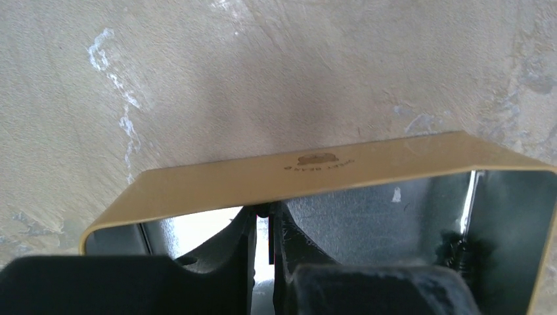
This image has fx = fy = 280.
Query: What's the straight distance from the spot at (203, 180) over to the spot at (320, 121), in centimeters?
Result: Just about 6.4 centimeters.
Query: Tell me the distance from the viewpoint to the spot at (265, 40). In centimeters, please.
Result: I'd estimate 12.9 centimeters.
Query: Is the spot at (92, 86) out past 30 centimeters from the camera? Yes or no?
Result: no
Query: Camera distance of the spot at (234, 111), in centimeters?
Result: Roughly 13.8 centimeters from the viewpoint.
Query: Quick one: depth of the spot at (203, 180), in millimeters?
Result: Approximately 121 millimeters.
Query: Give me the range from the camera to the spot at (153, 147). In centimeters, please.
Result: Around 14.0 centimeters.
